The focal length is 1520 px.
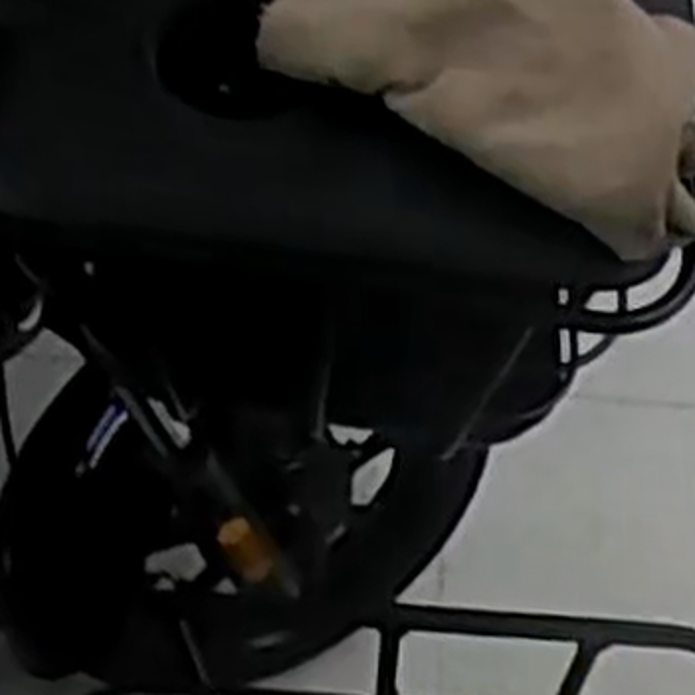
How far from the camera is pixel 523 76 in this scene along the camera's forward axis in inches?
23.77

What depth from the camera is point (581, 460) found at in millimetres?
1280

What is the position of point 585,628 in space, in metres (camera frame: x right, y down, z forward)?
(0.089, 0.105, 0.590)

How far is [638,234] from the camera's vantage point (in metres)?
0.583

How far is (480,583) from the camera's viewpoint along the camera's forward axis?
4.210 ft

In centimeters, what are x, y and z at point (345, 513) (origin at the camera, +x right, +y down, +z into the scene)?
(-0.2, 12.2, 114.4)

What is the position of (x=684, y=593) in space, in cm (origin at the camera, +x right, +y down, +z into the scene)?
(27.8, 20.2, 130.5)

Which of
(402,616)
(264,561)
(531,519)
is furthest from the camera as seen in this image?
(531,519)

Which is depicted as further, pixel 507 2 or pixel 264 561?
pixel 264 561

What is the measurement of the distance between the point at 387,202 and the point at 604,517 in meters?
0.742

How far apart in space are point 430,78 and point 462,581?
0.730 metres

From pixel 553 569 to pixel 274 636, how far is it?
27.6 cm

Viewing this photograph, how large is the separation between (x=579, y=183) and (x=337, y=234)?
0.096m

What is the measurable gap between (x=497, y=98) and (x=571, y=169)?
4.6 centimetres

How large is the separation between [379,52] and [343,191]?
0.186ft

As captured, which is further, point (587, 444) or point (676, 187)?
point (587, 444)

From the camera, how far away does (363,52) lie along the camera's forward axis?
59.7 cm

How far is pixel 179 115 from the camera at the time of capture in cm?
61.6

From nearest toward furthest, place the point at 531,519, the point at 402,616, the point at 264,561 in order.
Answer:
the point at 402,616 < the point at 264,561 < the point at 531,519

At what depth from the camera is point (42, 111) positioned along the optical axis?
2.004 feet

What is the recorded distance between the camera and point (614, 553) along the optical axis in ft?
4.256

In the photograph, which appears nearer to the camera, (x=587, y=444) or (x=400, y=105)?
(x=400, y=105)

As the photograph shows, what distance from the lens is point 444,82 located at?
23.75 inches
